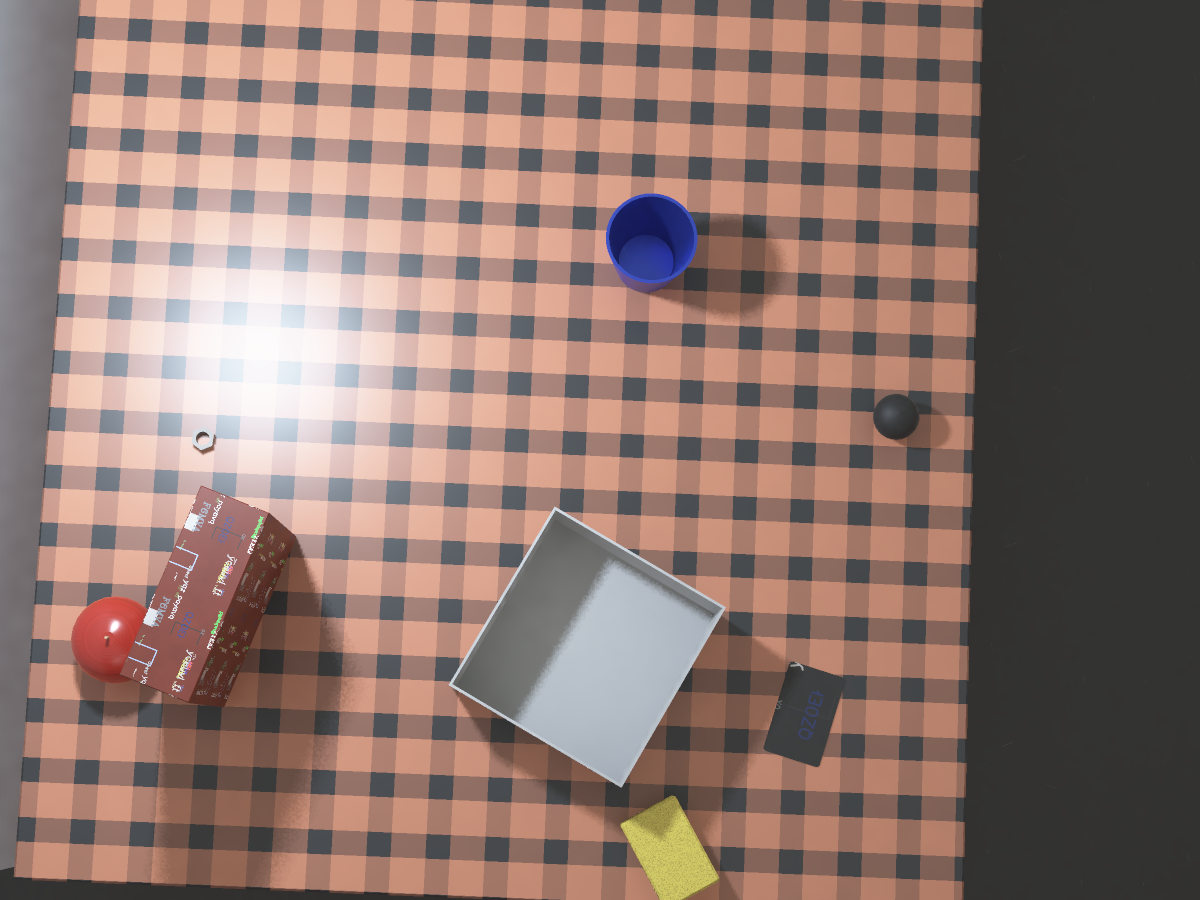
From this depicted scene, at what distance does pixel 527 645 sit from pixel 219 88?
602mm

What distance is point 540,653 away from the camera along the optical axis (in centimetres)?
209.3

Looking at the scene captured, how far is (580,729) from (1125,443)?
123.6 cm

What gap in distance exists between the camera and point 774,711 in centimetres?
209.5

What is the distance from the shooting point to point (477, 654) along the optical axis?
6.860 ft

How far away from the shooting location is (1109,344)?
3069 millimetres

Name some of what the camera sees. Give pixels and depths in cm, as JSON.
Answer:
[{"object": "box", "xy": [209, 600], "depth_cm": 187.8}, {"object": "ball", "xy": [896, 416], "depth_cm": 209.1}]

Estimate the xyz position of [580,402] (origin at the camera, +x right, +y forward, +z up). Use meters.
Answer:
(-0.018, 2.127, 0.044)

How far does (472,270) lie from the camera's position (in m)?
2.140

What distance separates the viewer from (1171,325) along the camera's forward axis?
3075 mm

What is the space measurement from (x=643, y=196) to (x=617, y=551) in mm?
321

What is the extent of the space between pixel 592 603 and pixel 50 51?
0.850 metres

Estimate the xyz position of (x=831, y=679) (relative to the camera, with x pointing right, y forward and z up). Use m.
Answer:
(0.214, 2.100, -0.212)

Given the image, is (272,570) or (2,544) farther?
(2,544)

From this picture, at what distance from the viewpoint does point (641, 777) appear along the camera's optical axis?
2084 mm

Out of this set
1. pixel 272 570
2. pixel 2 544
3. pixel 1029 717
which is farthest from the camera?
pixel 1029 717

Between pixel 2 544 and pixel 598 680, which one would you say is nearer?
pixel 598 680

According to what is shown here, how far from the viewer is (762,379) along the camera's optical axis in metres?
2.135
